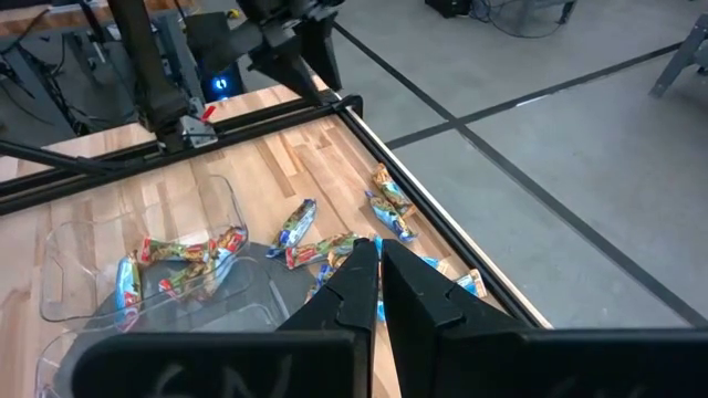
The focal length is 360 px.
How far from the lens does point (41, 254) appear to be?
59.8 cm

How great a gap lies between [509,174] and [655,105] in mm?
1363

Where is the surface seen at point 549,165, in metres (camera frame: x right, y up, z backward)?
(1.104, 0.169, -2.009)

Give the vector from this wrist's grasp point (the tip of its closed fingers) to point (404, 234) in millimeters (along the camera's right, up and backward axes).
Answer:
(76, -47, -490)

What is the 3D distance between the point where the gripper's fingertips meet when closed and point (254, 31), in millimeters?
268

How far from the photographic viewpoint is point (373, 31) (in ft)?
10.540

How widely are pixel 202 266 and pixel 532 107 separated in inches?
96.13

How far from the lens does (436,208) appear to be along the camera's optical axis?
2.136 ft

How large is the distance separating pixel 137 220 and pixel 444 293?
70.6cm

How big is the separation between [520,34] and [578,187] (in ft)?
6.263

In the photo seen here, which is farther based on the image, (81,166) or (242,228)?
(81,166)

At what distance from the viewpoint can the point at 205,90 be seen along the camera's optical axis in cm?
201.3

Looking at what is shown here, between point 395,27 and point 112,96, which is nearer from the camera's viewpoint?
point 112,96

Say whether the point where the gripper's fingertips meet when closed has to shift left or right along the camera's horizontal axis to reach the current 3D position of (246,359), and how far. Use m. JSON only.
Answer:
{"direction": "left", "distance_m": 0.021}

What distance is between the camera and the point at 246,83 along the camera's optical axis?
261.7 centimetres

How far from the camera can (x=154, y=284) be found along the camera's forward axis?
0.551 meters

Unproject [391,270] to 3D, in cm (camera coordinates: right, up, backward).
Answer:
(1.0, -1.9, -9.0)

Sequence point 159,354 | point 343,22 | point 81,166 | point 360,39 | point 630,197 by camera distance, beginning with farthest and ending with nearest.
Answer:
1. point 343,22
2. point 360,39
3. point 630,197
4. point 81,166
5. point 159,354

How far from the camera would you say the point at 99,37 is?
4.518ft

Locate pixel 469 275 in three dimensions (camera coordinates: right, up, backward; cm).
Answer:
(17.9, -12.2, -54.8)

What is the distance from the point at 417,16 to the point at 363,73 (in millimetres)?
1257

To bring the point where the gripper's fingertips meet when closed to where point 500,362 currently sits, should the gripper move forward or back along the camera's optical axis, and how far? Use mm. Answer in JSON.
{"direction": "back", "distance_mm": 67}

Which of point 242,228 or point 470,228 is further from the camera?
point 470,228

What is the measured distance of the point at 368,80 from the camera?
2.623 meters

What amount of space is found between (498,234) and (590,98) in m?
1.510

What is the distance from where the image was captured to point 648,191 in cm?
186.9

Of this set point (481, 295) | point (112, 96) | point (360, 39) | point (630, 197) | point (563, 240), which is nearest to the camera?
point (481, 295)
